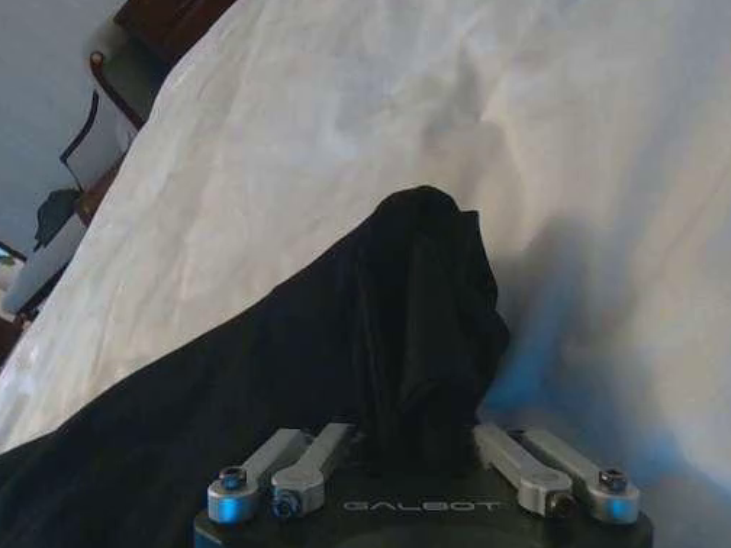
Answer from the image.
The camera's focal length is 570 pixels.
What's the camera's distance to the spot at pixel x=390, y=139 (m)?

Somewhere near 0.381 metres.

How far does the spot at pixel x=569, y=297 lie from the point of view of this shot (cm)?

20.4 centimetres.

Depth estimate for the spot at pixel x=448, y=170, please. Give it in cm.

It's roughly 31.1 centimetres from the lens.

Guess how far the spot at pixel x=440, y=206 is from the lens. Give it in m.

Somewhere near 0.206 metres.

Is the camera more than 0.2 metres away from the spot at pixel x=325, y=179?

Yes.

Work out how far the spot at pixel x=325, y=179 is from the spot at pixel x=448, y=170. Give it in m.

They're about 0.128 metres apart.

